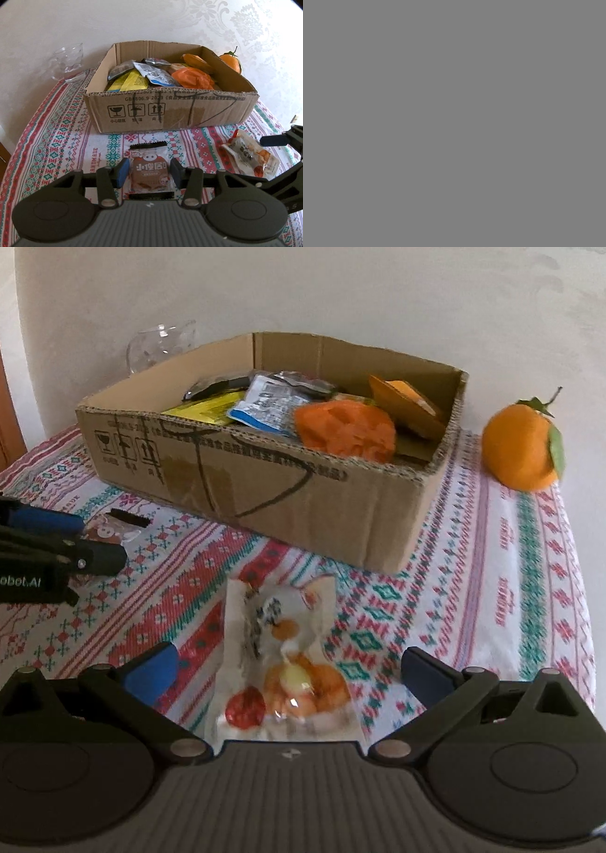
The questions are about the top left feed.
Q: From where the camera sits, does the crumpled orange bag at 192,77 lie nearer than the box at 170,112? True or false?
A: false
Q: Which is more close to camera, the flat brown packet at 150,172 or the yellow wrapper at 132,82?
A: Going with the flat brown packet.
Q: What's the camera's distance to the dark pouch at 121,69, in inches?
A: Maybe 10.4 inches.
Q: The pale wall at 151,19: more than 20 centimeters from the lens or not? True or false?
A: true
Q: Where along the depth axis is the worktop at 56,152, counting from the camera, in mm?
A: 173 millimeters.
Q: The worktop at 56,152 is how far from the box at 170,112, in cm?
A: Somewhere around 17.2 centimeters.
